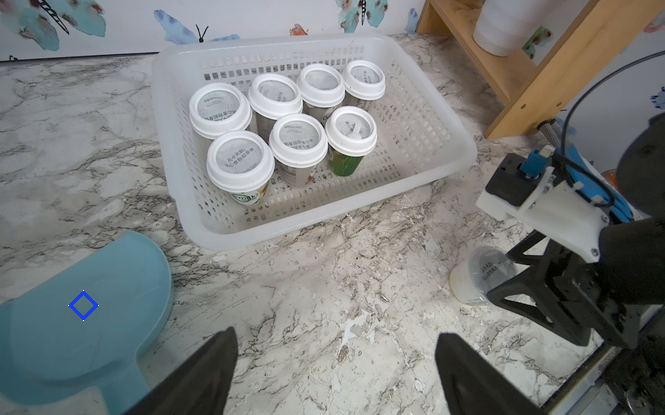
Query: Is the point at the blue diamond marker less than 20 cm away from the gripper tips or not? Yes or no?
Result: No
